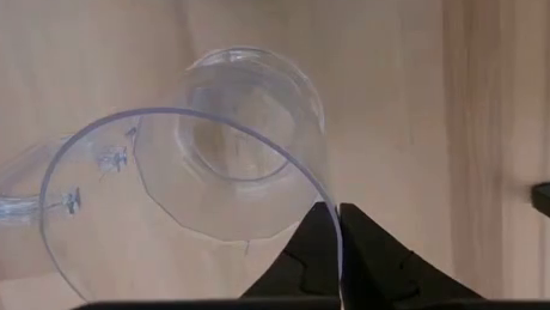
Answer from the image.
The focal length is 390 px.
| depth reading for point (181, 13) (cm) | 18 |
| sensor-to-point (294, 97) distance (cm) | 18 |
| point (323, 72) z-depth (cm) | 18 |
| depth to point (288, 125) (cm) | 19 |
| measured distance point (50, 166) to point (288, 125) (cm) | 12 |
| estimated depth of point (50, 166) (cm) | 20 |
